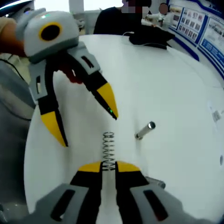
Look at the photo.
Of the spot at (72, 120) and the pin at (145, 131), the more distant from the viewpoint is the spot at (72, 120).
Given the spot at (178, 47) and the spot at (176, 142), the farther one from the lens is the spot at (178, 47).
The camera depth at the spot at (41, 173) is 12.4 cm.
The depth of the spot at (84, 143) is 16.4 cm.
The spot at (44, 181) appears at a camera distance of 11.7 cm.
Measured in 3D, the distance from the spot at (44, 181) to the pin at (145, 131) is 20.6 cm.
